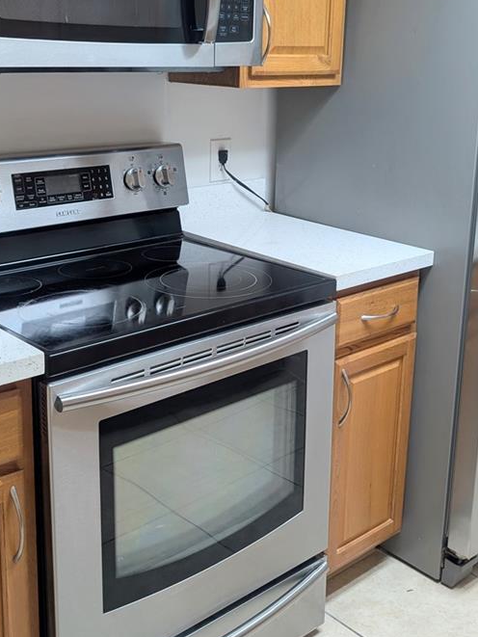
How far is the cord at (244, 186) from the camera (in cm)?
251.0
